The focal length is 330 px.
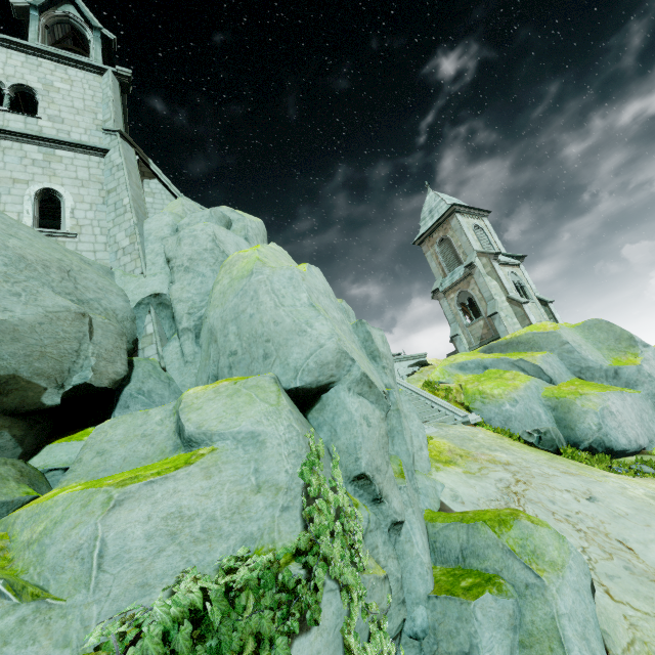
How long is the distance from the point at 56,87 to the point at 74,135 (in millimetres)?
2696

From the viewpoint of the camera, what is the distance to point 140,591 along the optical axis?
3217mm

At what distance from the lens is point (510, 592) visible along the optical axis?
5.60 meters

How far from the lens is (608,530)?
718 cm

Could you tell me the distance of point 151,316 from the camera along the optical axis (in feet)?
32.6

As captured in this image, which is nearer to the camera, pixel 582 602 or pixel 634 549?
pixel 582 602

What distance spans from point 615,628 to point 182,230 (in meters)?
13.2

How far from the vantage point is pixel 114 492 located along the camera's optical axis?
3.60m

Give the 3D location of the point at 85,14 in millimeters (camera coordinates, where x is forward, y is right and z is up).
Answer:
(16062, -11871, 15335)

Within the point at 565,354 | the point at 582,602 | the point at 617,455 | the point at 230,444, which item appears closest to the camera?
the point at 230,444

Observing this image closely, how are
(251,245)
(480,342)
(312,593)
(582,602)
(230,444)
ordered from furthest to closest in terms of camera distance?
(480,342) > (251,245) > (582,602) > (230,444) > (312,593)

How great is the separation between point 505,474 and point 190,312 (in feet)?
33.0

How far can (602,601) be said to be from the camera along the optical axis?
571cm

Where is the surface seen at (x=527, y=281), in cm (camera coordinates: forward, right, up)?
(2933, 1792, 408)

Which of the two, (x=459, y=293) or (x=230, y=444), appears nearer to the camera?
(x=230, y=444)

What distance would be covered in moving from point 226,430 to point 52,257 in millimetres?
7182

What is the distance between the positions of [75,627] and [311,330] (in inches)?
182

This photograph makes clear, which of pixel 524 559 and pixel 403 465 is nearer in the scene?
pixel 524 559

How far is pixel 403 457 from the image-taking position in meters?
7.37

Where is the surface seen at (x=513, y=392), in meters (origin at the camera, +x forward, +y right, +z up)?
(15.39, 8.73, -3.05)

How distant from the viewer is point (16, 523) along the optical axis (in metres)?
3.84

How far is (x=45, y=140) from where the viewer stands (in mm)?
11961

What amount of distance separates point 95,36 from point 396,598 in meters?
24.8
